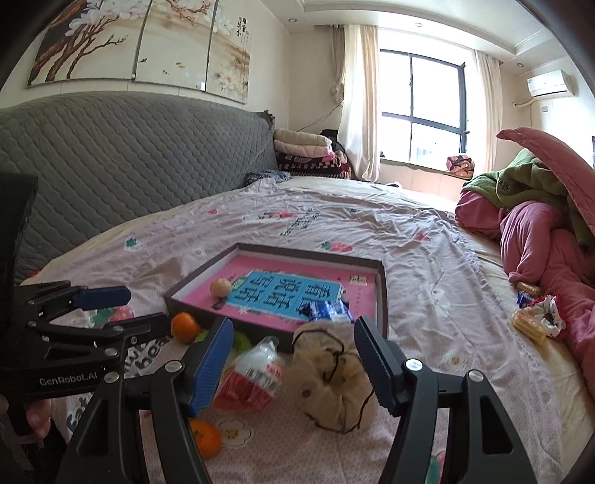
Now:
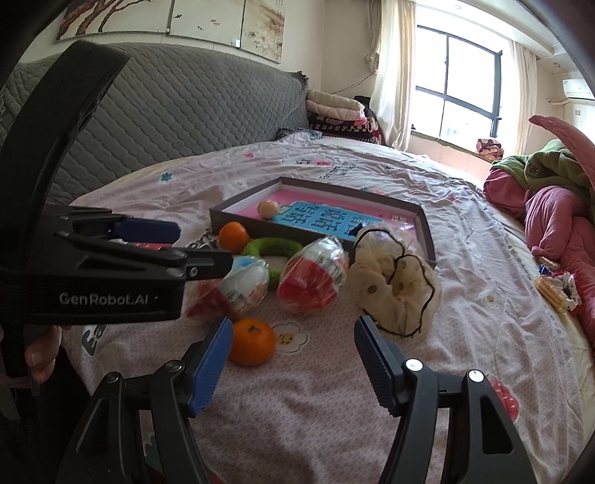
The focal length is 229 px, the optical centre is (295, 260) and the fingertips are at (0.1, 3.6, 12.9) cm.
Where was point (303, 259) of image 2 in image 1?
[234, 373]
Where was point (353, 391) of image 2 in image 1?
[291, 481]
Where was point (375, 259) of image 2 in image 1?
[311, 360]
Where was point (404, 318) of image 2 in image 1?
[342, 415]
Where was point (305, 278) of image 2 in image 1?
[236, 392]
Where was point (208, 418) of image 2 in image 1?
out of view
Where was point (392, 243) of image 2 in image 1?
[330, 341]
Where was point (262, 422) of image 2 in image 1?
out of view
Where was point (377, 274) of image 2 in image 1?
[312, 378]
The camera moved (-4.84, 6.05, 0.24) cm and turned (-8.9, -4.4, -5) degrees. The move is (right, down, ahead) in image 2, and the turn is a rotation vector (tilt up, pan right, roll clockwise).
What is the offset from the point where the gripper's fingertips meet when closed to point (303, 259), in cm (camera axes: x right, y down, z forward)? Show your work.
Same point in image 1: (234, 373)
Lens distortion: too large to triangulate
Depth by eye ≈ 17.5 cm
Right of the camera = (x - centre x) · depth / focal length = (303 - 295) · 17.5 / 229 = 0.6 cm
Down from the camera = (y - centre y) · depth / focal length = (259 - 260) · 17.5 / 229 = -0.1 cm
Offset = (right, down, depth) - fingertips = (0.6, -0.1, 17.5) - (0.1, 3.6, 12.9) = (0.5, -3.7, 4.6) cm
Between the fingers? no
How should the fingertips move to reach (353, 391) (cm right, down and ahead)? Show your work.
Same point in image 1: (291, 481)
Lens distortion: too large to triangulate
Depth by eye ≈ 13.8 cm
Right of the camera ≈ 4.1 cm
Down from the camera ≈ 9.2 cm
Offset = (right, down, depth) - fingertips = (4.1, 9.2, 13.8) - (0.1, 3.6, 12.9) = (4.0, 5.6, 0.9) cm
Between the fingers? no
